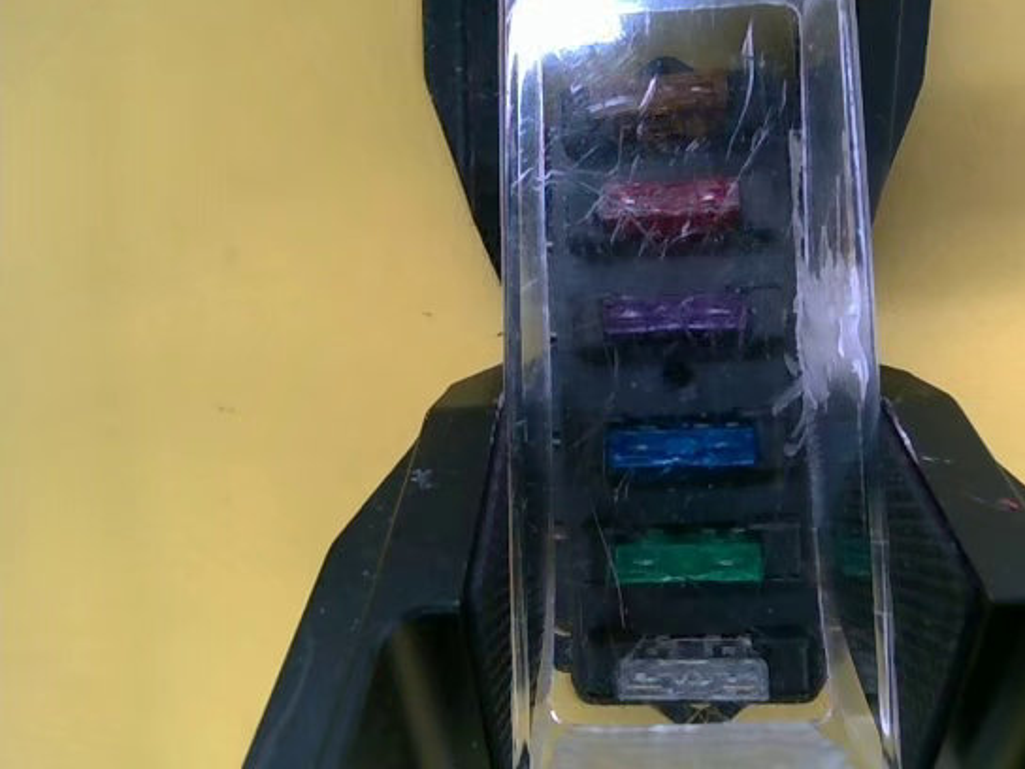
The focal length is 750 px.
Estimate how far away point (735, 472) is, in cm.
8.4
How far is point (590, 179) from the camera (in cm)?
8.6
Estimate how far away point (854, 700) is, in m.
0.080
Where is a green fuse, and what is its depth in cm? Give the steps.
Location: (709, 556)
Edge pixels: (614, 560), (761, 556)
Apparent size = sqrt((761 - 614)^2 + (560 - 556)^2) = 147 px
Actual size ≈ 1.6 cm
Depth = focal length * actual size / apparent size = 750 * 1.6 / 147 = 8.2 cm
